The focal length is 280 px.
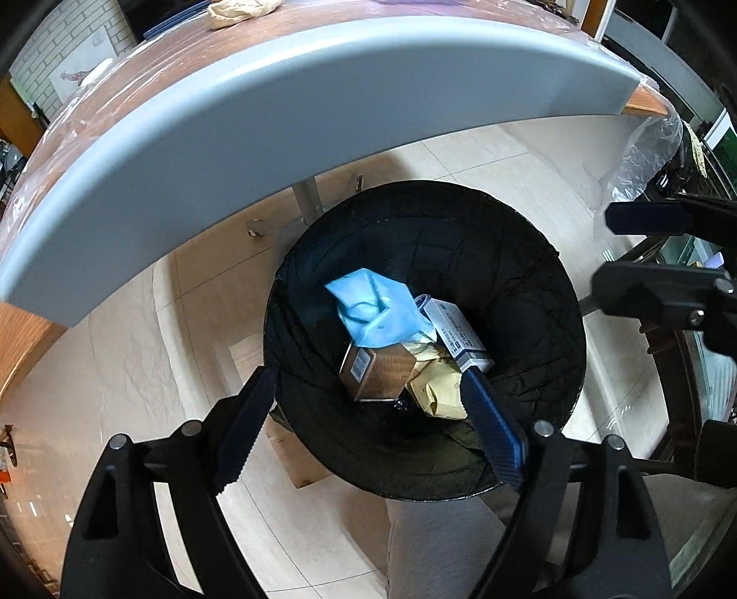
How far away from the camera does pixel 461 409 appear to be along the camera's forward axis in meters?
0.262

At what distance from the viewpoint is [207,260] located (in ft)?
3.068

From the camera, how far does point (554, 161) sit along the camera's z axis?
3.303 feet

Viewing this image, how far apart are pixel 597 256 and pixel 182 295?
64.95 inches

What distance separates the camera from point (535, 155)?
1023 mm

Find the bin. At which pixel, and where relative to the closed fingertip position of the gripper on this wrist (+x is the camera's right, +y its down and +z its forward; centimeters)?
(544,258), offset (14.2, -6.9, 6.1)

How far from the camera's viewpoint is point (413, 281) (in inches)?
11.72

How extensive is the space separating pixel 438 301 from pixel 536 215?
36.33 inches

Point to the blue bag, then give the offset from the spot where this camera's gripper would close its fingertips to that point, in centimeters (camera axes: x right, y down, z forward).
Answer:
(378, 314), offset (1.1, -2.4, 11.3)

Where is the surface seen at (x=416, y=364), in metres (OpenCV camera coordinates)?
(0.056, 0.069, 0.302)

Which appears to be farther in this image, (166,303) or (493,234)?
(166,303)

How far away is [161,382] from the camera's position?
1.656ft

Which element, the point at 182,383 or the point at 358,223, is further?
the point at 182,383

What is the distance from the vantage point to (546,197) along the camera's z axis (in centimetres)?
95.6

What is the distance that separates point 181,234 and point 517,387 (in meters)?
0.256

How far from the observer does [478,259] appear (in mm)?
252

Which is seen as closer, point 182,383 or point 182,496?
point 182,496

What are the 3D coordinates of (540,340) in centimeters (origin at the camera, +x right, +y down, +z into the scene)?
(14.9, 3.4, 20.8)

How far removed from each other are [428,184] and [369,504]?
2.781 ft
